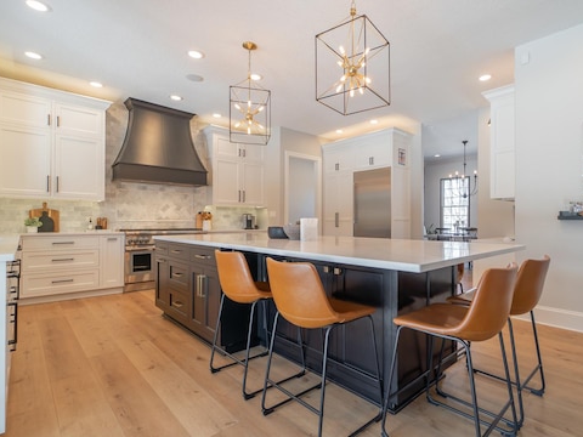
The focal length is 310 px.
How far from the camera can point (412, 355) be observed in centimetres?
167

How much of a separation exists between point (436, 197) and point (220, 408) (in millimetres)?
9478

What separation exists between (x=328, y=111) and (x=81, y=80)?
3300 mm

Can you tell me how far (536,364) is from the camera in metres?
1.97

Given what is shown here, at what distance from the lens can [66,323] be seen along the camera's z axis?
10.8 ft

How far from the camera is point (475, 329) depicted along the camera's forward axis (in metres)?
1.14

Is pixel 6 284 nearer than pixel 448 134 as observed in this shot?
Yes

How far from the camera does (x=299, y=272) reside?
1.38 meters

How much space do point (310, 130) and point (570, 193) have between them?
4373 mm

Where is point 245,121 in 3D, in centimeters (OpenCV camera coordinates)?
(-45, -101, 333)

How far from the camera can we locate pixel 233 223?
20.2 ft

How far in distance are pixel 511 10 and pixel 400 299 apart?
8.66 feet

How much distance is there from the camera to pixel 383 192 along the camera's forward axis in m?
5.39

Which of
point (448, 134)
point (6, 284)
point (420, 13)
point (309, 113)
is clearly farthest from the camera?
point (448, 134)

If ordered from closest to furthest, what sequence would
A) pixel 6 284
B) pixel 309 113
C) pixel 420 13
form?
pixel 6 284 < pixel 420 13 < pixel 309 113

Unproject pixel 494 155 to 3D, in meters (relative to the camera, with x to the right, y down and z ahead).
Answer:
(2.36, -0.72, 3.36)

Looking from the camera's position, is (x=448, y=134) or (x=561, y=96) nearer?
(x=561, y=96)

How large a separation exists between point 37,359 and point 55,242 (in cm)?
210

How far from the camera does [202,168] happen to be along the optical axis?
5.39 metres

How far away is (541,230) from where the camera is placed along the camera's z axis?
110 inches

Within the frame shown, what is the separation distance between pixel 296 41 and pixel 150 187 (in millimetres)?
3442

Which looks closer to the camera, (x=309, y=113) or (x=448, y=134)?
(x=309, y=113)

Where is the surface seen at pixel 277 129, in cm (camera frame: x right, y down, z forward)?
(-22, -167, 591)
